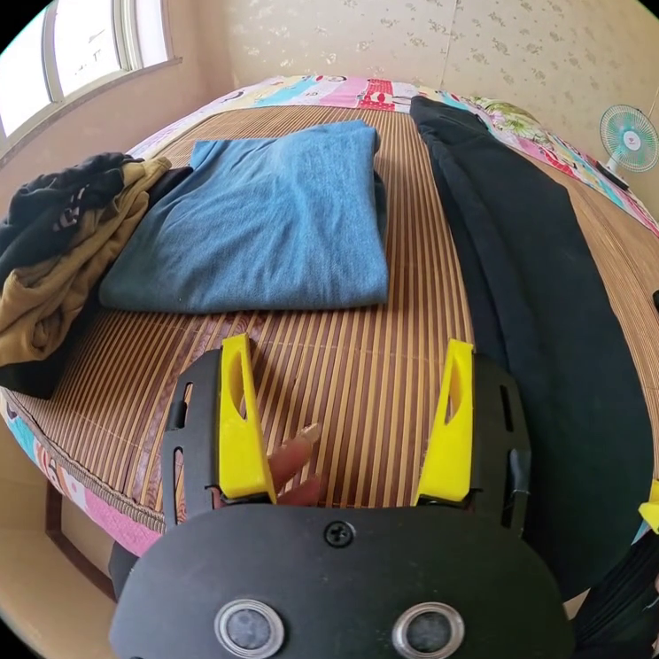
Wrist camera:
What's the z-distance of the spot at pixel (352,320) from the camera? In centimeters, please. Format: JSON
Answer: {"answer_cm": 20.0}
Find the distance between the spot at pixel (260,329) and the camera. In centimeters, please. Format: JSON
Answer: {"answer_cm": 20.5}
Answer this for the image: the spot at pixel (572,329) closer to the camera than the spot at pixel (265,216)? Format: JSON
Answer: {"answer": true}
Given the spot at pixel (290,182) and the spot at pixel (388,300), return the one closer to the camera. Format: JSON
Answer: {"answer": "spot at pixel (388,300)"}
